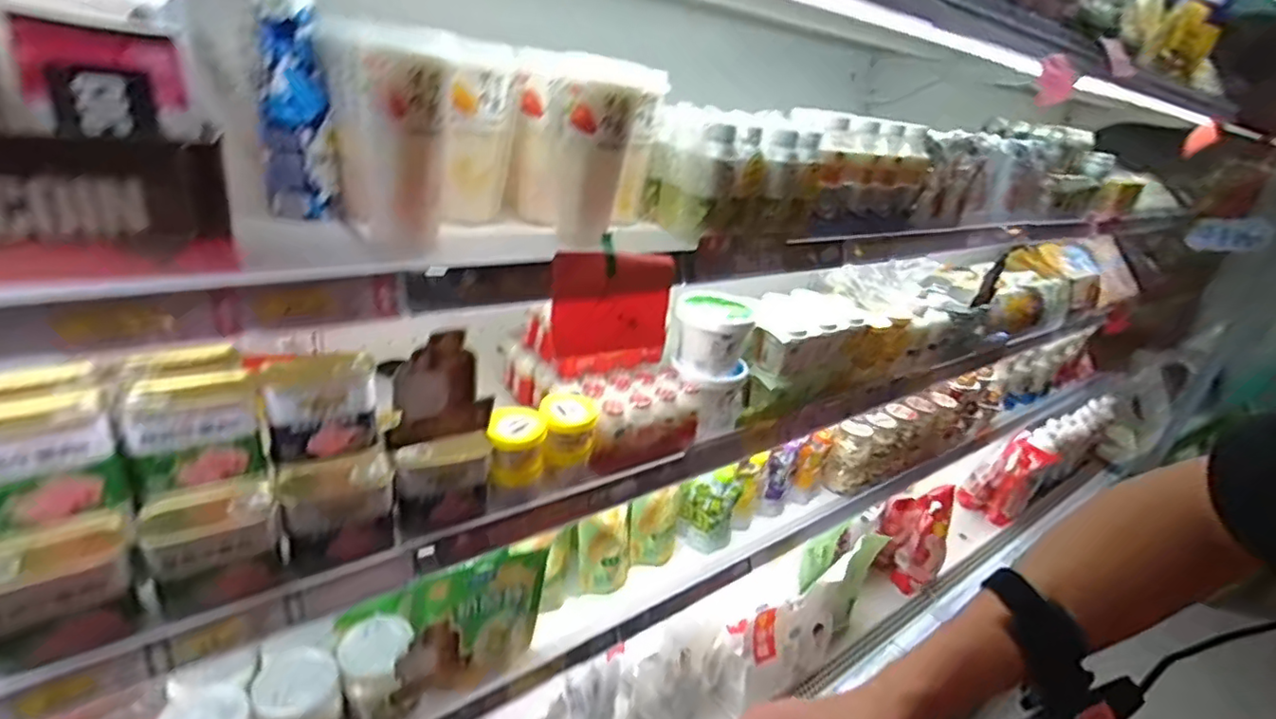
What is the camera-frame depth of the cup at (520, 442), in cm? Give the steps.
Edges: (515, 405), (515, 488)
Real span across the line of sight ~ 9.5 cm
Span in the image = 488 - 405 = 83 px
Focal length ~ 600 px
Distance from the camera = focal length * real span / span in the image = 600 * 9.5 / 83 = 68.7 cm
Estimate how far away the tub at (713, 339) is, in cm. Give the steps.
Edges: (713, 291), (713, 377)
Real span across the line of sight ~ 12.8 cm
Span in the image = 377 - 291 = 86 px
Distance from the camera = focal length * real span / span in the image = 600 * 12.8 / 86 = 89.3 cm
